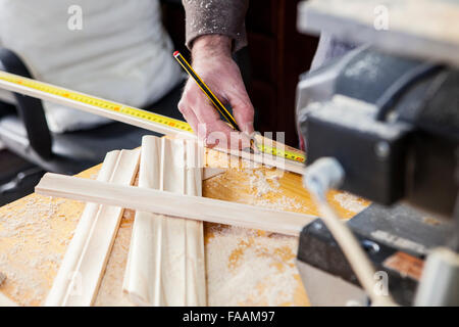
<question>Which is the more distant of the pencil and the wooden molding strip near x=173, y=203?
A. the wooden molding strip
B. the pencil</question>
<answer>B</answer>
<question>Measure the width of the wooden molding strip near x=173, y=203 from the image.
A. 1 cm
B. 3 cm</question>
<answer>B</answer>
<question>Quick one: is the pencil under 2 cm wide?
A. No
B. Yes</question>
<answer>B</answer>
